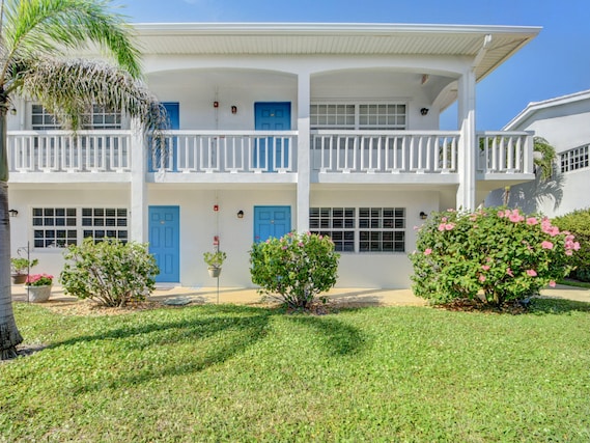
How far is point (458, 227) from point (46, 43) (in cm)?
787

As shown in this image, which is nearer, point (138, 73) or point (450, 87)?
point (138, 73)

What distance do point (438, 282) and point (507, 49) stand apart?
609 cm

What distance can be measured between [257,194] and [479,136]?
6.08 meters

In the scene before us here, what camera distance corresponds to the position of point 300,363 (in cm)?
392

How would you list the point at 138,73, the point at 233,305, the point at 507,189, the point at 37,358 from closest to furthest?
the point at 37,358 → the point at 138,73 → the point at 233,305 → the point at 507,189

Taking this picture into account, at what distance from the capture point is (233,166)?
746cm

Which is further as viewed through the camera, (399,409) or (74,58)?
(74,58)

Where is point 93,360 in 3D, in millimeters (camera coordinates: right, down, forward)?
(-2671, 1844, 3956)

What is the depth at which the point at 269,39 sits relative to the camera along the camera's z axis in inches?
275

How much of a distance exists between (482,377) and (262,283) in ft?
13.1

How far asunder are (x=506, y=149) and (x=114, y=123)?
11183 mm

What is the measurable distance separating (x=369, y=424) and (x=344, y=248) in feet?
20.8

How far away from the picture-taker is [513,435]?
2682 millimetres

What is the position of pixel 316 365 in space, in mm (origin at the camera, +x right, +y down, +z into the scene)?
(276, 1854, 3881)

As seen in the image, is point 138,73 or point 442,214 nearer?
point 138,73

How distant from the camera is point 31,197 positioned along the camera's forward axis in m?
8.70

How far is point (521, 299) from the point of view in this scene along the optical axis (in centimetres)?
637

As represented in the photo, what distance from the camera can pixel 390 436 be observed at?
2.66 metres

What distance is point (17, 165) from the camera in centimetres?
756

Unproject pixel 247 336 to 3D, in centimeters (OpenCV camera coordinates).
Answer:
(-76, 182, 476)

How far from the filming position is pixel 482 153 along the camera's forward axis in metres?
8.17

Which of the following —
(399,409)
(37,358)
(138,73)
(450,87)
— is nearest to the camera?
(399,409)
